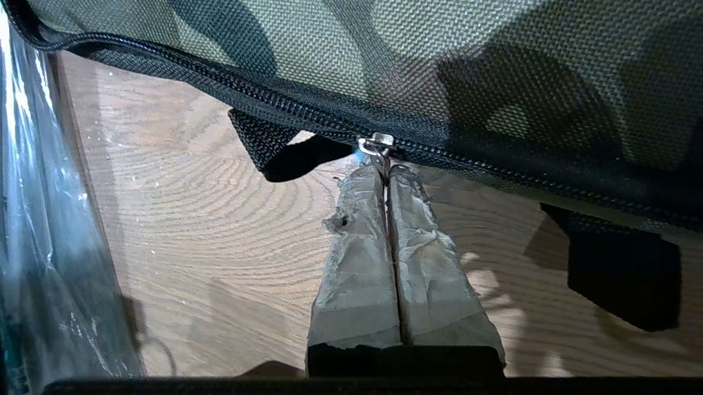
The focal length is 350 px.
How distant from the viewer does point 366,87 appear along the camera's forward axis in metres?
0.10

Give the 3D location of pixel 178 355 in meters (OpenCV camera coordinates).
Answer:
(-0.218, 0.194, 0.439)

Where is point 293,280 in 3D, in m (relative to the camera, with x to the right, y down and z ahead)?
(-0.056, 0.076, 0.337)

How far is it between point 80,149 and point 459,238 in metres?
0.43

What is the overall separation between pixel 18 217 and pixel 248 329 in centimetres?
29.9

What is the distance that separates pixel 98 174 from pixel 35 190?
7.0cm

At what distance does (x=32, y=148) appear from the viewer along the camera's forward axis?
15.65 inches

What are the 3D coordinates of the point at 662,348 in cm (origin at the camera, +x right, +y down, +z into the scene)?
(20.5, 9.8, 23.1)

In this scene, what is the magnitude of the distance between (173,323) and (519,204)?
408 mm

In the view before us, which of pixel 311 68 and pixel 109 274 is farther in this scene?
pixel 109 274

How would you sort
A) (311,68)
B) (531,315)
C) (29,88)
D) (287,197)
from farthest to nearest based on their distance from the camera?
(29,88) → (287,197) → (531,315) → (311,68)

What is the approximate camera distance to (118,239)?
0.43m

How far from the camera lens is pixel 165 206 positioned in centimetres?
38.4

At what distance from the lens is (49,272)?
0.42 metres

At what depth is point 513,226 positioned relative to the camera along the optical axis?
0.25 m

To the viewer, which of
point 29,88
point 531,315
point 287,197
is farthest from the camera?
point 29,88

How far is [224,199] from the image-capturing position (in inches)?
13.74

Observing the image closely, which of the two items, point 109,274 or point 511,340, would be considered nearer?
point 511,340

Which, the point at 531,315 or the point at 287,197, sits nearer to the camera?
the point at 531,315

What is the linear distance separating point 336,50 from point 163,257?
386 millimetres

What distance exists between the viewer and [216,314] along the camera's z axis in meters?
0.39

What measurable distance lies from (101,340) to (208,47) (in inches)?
19.41

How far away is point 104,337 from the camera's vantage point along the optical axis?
1.477 ft
